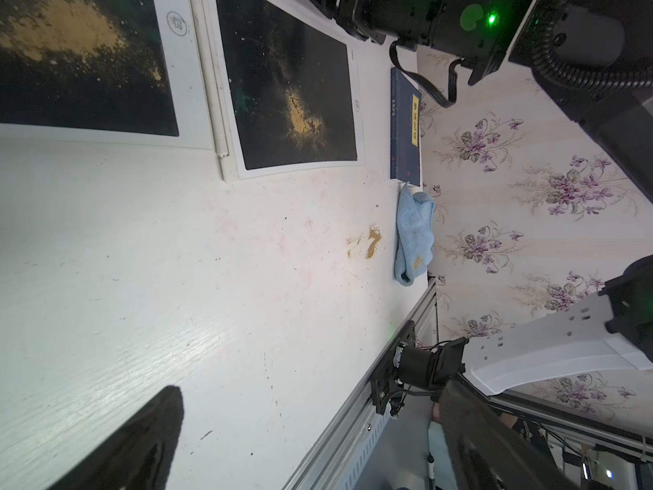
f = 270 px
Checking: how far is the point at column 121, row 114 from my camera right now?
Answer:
15.8 cm
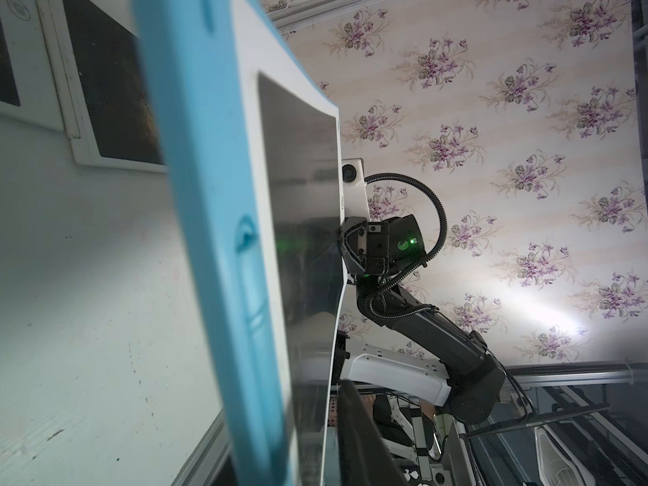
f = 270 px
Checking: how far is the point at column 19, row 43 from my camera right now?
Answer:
18.3 cm
